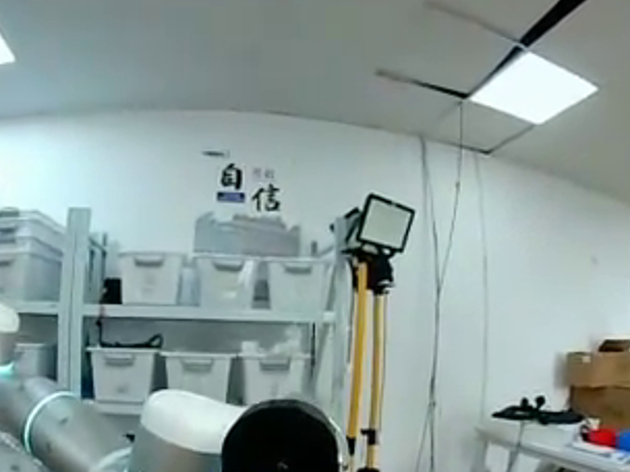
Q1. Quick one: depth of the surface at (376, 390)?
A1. roughly 80.8 in

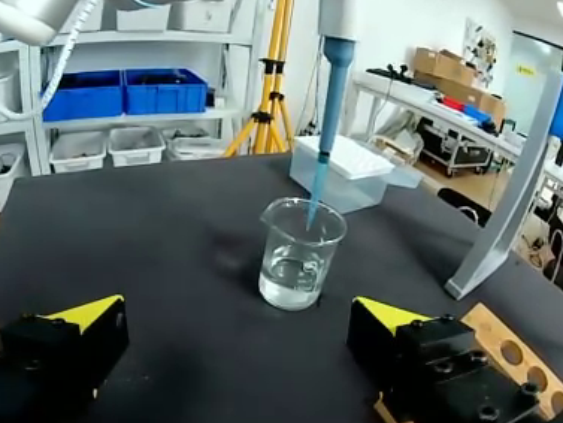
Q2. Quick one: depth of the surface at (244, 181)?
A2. roughly 18.3 in

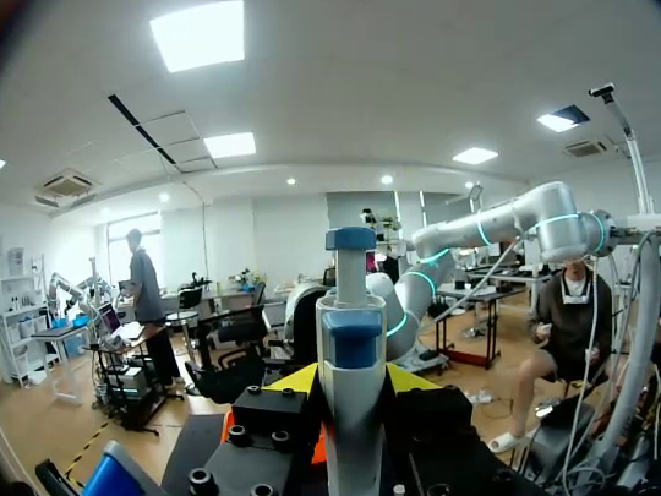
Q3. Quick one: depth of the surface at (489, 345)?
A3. roughly 77.7 in

